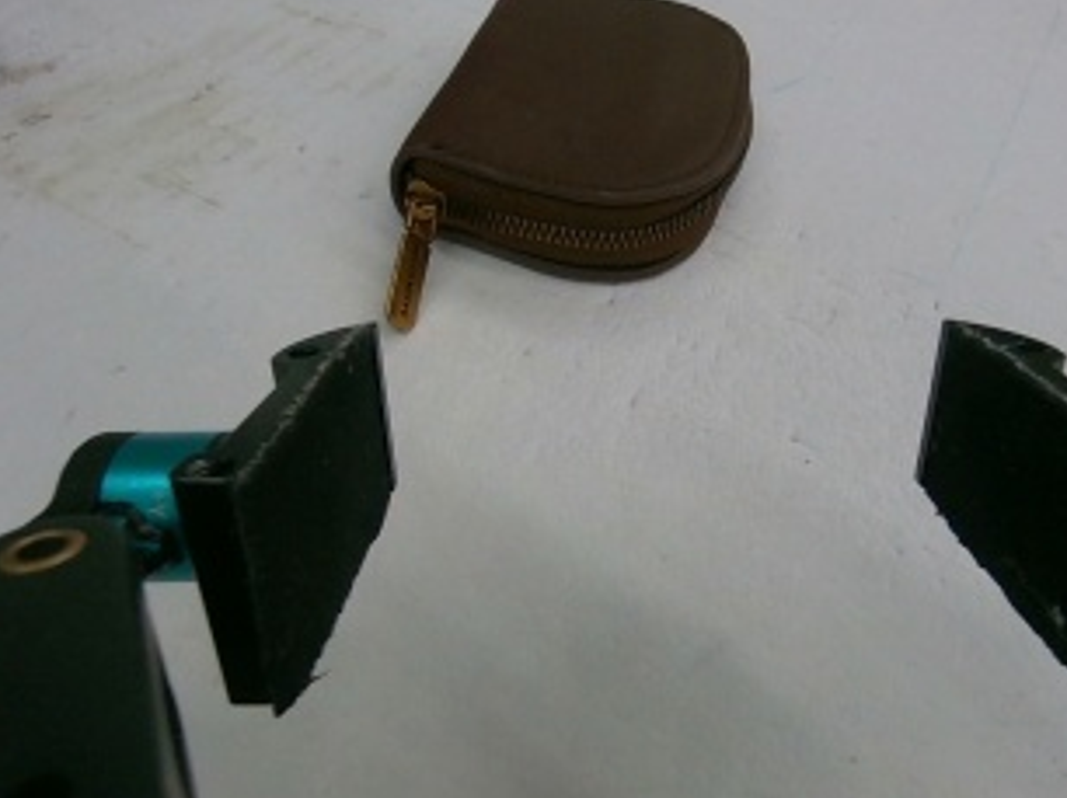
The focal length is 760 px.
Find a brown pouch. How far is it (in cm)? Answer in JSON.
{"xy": [591, 134], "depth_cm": 19.2}
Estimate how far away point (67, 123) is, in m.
0.23
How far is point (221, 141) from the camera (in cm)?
22.8
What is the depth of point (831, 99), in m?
0.26
